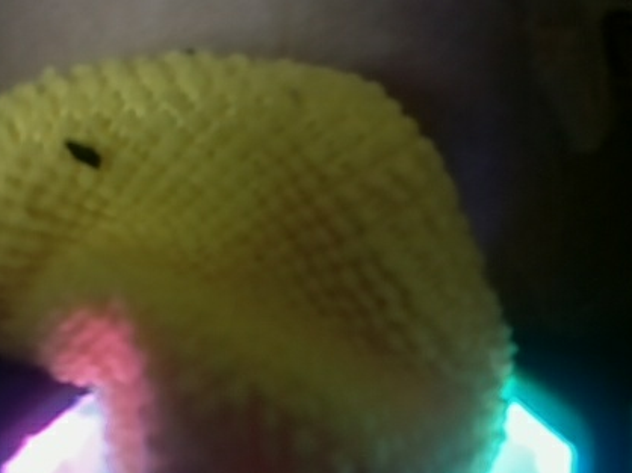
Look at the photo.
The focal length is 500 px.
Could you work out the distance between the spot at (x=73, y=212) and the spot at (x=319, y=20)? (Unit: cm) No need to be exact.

3

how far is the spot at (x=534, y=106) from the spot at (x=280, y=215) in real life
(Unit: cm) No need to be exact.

3

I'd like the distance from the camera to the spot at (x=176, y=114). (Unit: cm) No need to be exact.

4

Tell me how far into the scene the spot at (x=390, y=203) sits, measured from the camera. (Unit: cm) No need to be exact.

5

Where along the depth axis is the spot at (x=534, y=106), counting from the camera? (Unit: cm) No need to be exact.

5

